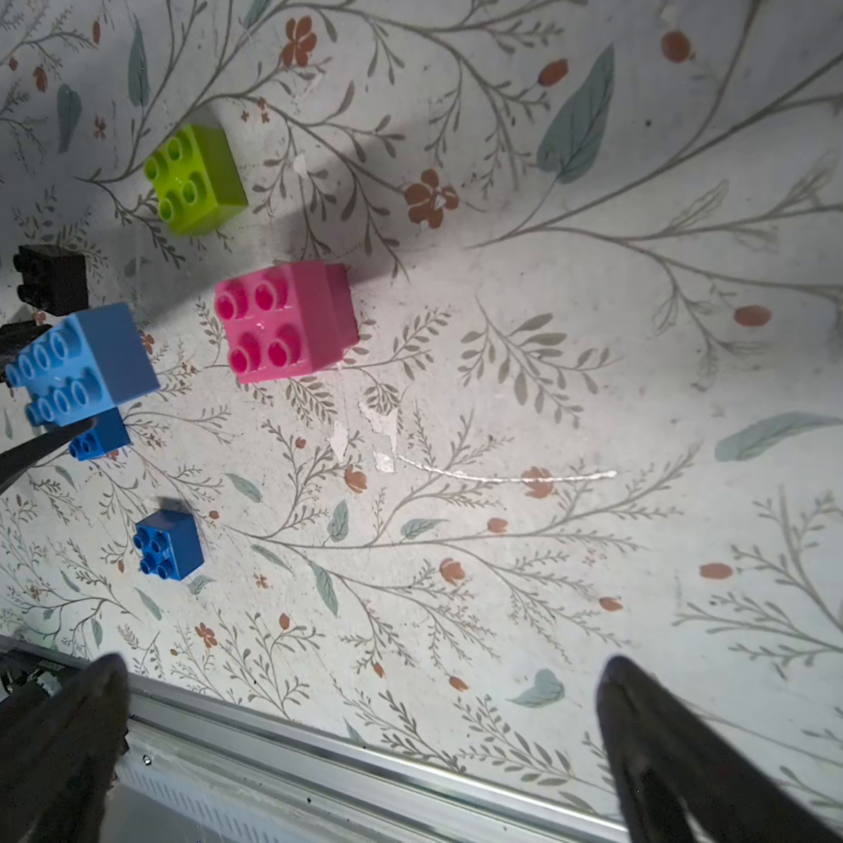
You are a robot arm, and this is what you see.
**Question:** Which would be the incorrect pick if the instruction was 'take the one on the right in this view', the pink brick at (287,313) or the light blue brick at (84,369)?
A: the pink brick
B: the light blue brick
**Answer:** B

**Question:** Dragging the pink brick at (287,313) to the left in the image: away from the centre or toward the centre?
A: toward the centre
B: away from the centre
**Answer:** B

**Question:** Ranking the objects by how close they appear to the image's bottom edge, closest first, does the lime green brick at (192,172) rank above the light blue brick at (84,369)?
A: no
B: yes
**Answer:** A

